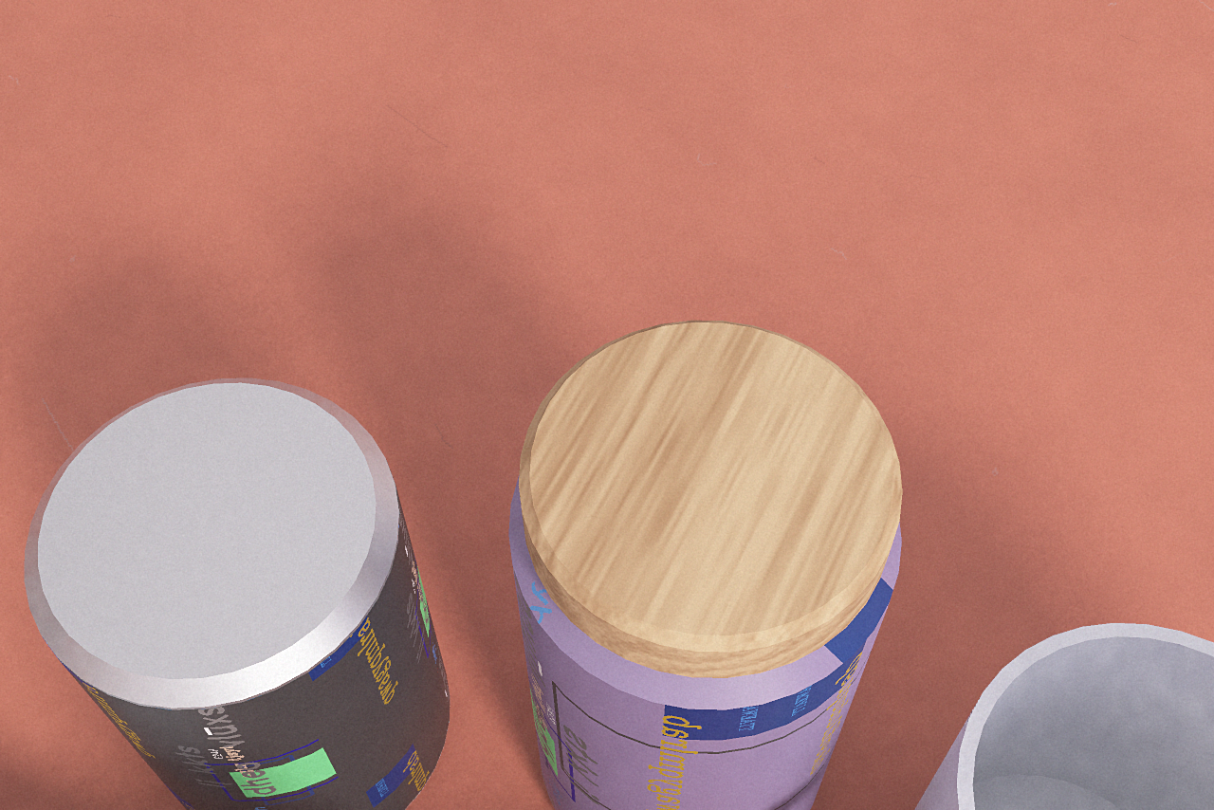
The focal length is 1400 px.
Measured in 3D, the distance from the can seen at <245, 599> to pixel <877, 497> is 12.0 centimeters.
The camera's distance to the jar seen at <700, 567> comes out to 23.1 centimeters.
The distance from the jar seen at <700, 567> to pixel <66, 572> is 12.6 centimeters.
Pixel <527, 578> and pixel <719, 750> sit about 4.8 centimeters from each other.
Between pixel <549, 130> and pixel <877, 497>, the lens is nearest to pixel <877, 497>.
